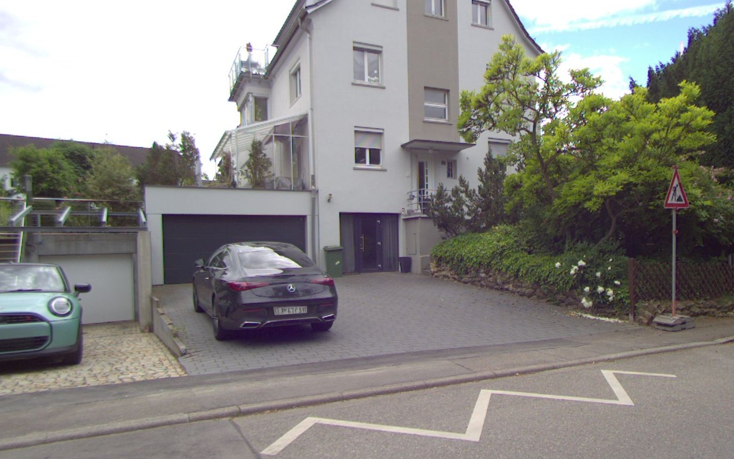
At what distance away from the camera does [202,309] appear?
33.3 ft

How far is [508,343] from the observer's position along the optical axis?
718cm

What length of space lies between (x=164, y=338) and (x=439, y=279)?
330 inches

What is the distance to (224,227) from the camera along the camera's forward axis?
16.8m

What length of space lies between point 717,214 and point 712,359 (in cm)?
549

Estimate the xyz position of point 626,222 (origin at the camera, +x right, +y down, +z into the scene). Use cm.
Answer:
(682, -17, 1284)

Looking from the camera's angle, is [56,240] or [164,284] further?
[56,240]

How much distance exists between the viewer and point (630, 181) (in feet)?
36.7

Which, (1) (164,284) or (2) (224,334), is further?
(1) (164,284)

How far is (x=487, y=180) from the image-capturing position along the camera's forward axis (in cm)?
1666

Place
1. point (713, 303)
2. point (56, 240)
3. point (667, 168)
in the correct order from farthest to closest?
point (56, 240) → point (713, 303) → point (667, 168)

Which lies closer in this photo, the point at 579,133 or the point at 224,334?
the point at 224,334

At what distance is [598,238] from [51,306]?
33.6 feet

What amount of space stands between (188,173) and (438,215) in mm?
8108

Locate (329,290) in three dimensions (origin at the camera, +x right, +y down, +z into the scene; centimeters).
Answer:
(-56, 90, 768)

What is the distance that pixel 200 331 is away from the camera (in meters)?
8.01

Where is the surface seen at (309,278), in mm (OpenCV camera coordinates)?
(-848, 703, 7564)

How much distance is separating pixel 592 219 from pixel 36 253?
16002 millimetres

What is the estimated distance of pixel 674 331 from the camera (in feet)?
27.4

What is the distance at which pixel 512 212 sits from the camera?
50.6 ft

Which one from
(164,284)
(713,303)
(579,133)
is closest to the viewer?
(579,133)

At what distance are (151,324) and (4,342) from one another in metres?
5.20

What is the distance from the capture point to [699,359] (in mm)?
6489
